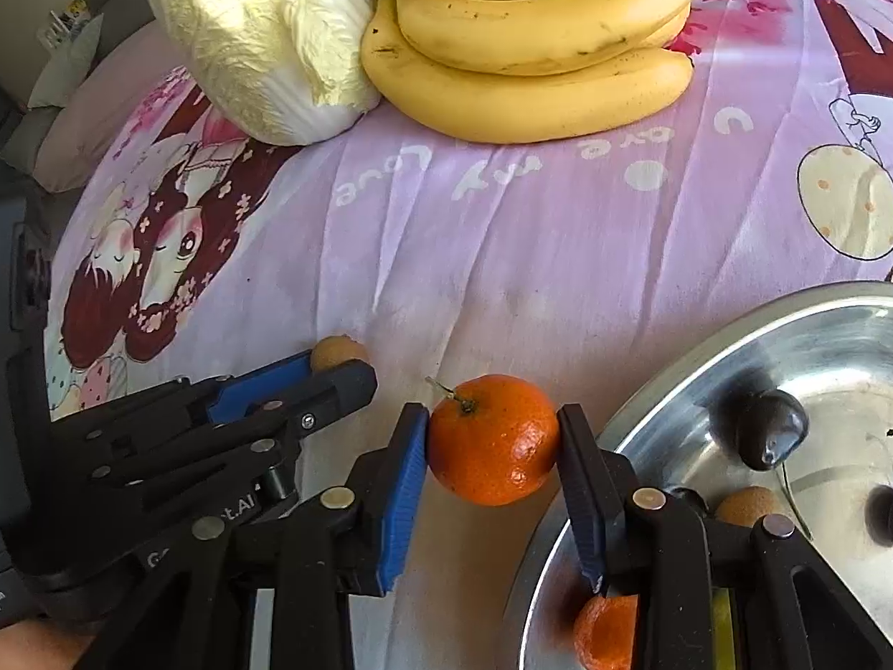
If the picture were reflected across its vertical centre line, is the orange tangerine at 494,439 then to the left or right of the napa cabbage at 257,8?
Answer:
Left.
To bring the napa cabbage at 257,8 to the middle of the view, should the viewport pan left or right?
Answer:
Left.
